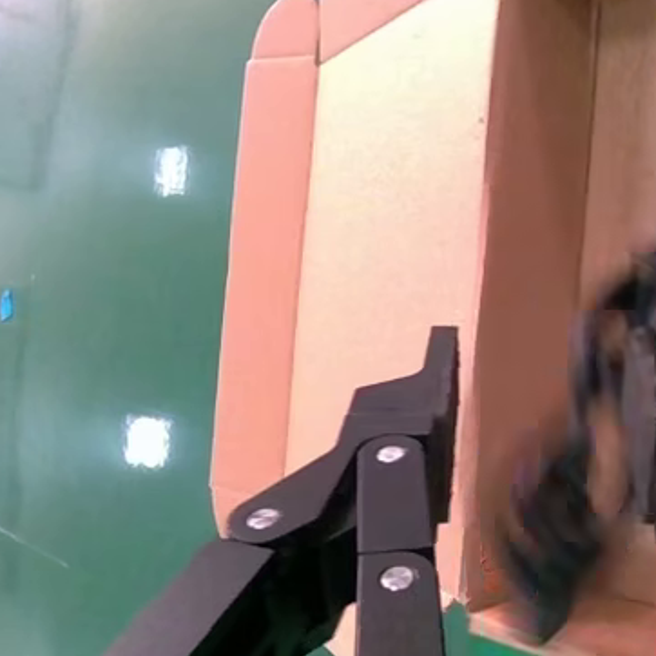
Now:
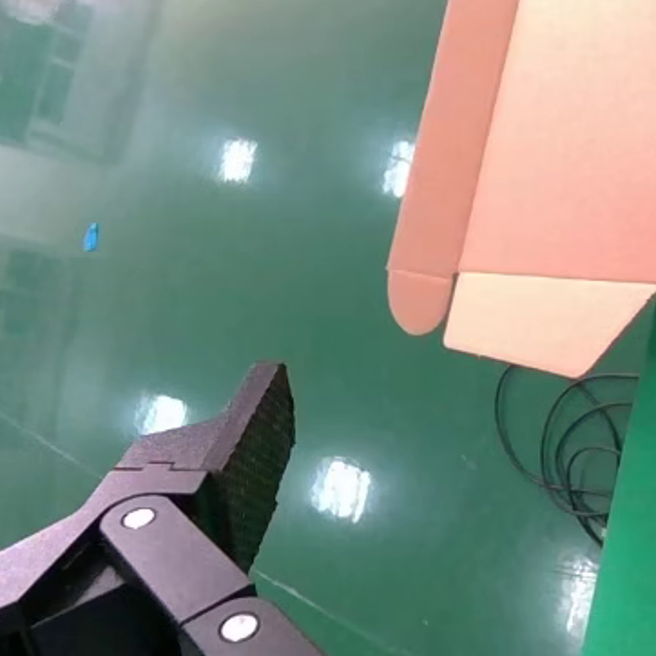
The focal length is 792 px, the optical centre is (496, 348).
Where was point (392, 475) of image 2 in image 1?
hidden
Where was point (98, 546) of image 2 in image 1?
on the gripper
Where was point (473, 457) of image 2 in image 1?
hidden
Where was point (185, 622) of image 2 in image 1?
on the gripper
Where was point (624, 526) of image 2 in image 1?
out of view
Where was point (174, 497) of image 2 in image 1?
on the gripper
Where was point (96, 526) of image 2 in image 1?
on the gripper
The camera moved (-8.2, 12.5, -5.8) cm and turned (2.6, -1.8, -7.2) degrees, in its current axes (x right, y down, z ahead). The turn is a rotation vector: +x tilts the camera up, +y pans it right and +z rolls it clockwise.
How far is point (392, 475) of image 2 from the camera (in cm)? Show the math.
Match in image 1: hidden, so can't triangulate
Depth ≈ 141.6 cm
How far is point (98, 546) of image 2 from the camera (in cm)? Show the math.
Match in image 1: it moves with the camera, so can't triangulate
Depth ≈ 10.7 cm
